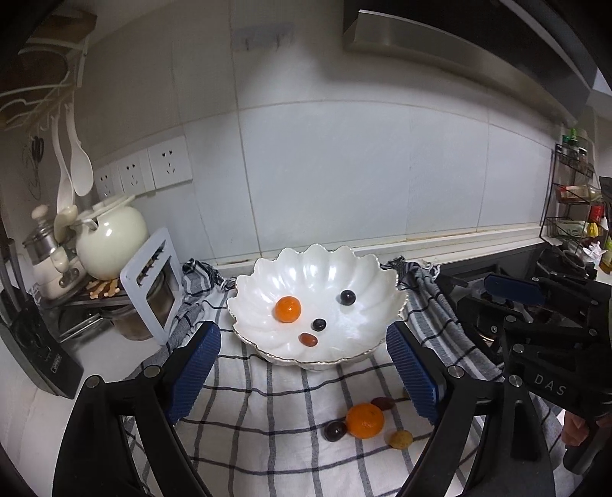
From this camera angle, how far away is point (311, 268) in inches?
18.92

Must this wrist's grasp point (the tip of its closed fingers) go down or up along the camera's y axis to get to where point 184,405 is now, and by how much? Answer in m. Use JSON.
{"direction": "down", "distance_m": 0.020}

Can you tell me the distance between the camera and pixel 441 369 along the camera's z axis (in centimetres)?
7.1

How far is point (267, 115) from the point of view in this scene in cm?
36.0

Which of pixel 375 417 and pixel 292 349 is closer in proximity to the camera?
pixel 375 417

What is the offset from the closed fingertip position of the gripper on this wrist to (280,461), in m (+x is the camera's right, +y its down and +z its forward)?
(-0.026, 0.201, 0.068)

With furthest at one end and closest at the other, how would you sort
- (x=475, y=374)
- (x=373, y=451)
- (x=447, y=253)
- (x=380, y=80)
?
(x=447, y=253)
(x=380, y=80)
(x=475, y=374)
(x=373, y=451)

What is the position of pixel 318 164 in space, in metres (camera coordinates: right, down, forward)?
(0.028, -0.180, 0.419)

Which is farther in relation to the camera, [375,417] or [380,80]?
[380,80]

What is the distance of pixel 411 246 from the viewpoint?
521 mm

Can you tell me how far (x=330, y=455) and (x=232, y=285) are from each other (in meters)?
0.377

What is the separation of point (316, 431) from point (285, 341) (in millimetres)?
154

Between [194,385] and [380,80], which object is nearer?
[194,385]

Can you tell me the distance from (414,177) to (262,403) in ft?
1.662

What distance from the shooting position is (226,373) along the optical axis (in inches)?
12.42

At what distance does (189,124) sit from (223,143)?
8.0cm

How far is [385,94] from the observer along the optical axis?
35.1 cm

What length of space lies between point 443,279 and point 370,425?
0.930ft

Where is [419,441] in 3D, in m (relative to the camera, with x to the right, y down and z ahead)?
(0.141, 0.222, 0.195)

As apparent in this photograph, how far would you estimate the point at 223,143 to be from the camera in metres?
0.377

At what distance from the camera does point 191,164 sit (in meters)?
0.386

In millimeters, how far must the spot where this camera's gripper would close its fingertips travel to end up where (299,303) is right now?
265

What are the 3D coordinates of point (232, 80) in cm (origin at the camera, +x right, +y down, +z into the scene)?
(-12.6, -32.0, 31.5)

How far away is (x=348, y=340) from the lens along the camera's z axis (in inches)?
13.70

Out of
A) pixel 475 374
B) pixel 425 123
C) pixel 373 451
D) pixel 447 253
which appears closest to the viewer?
pixel 373 451

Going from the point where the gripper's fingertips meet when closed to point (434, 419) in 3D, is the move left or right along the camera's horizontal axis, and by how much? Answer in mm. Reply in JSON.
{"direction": "right", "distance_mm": 45}

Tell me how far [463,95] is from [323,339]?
1.985 feet
